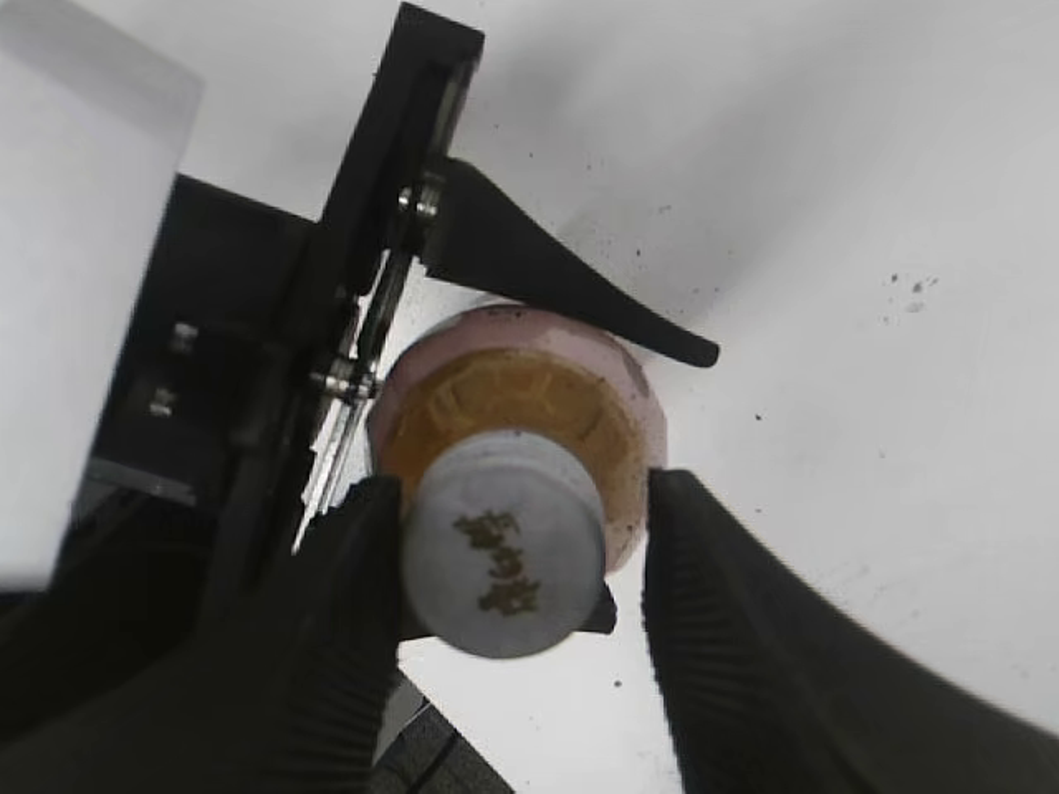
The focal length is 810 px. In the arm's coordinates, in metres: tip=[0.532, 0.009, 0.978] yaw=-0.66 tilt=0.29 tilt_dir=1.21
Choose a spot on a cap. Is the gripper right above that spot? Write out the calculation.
Cap: at (500, 564)
Going straight down, the gripper lands at: (526, 536)
Offset right in the picture ≈ -0.003 m
Offset up in the picture ≈ -0.001 m
Picture right, in the arm's axes = (cos(yaw), sin(yaw)) = (cos(-0.66), sin(-0.66)) = (0.790, -0.613)
Picture up, in the arm's axes = (-sin(yaw), cos(yaw)) = (0.613, 0.790)
Move = offset right × picture right + offset up × picture up = -0.003 × (0.790, -0.613) + (-0.001) × (0.613, 0.790) = (-0.003, 0.001) m
Goal = tip + move = (0.532, 0.009) + (-0.003, 0.001) = (0.529, 0.010) m
Length of the move = √((-0.003)² + 0.001²) = 0.003 m
Lined up (within 0.02 m)? 0.003 < 0.02, so yes
